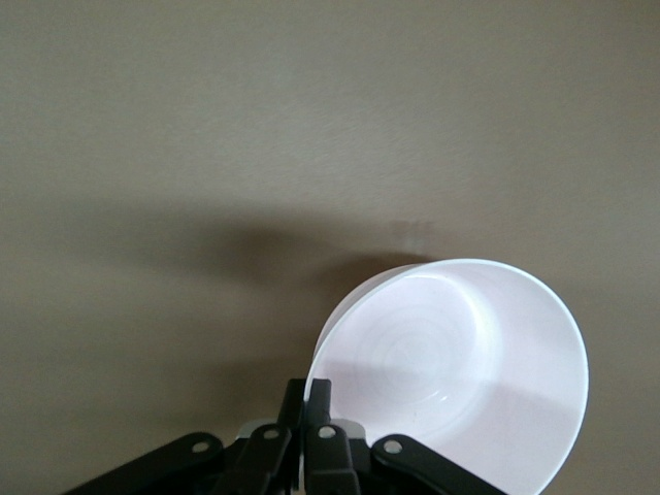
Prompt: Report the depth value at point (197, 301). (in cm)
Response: around 20.4 centimetres

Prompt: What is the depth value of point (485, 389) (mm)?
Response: around 203 millimetres

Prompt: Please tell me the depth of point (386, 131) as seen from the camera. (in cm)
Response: around 19.8 centimetres

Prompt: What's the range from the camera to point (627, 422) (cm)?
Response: around 23.6 centimetres

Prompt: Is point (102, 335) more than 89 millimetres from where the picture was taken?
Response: yes

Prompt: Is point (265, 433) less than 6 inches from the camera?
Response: yes

